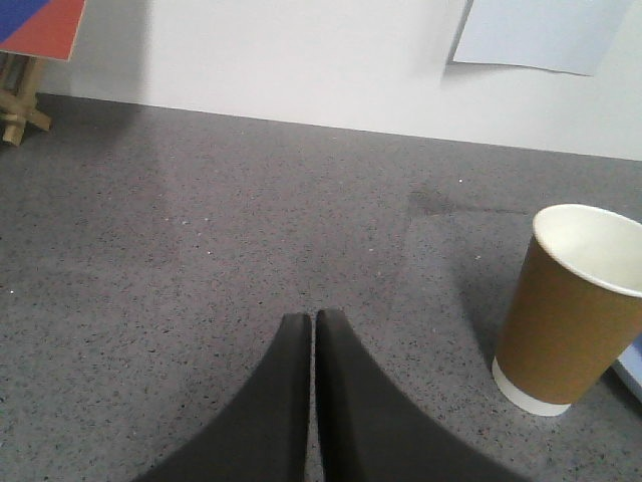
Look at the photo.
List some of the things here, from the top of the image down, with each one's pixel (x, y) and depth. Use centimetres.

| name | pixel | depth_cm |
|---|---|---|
| red and blue canvas | [41, 28] | 39.9 |
| white paper sheet | [573, 36] | 60.5 |
| brown paper cup | [577, 303] | 28.1 |
| blue object | [628, 366] | 36.0 |

